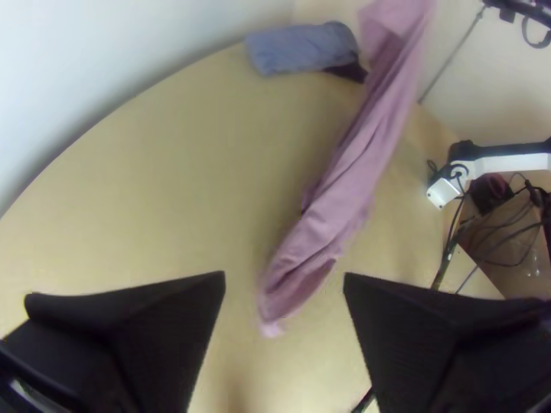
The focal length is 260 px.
Camera-to-surface at <389, 246> range in centimeters?
46
Camera-to-surface at <459, 179> range in centimeters?
45
Camera-to-surface at <280, 338> range in centimeters?
36
Camera-to-surface at <366, 381> range in centimeters?
34
Camera-to-surface at <136, 84> range in centimeters?
68
Camera-to-surface at <184, 10> range in centimeters?
61
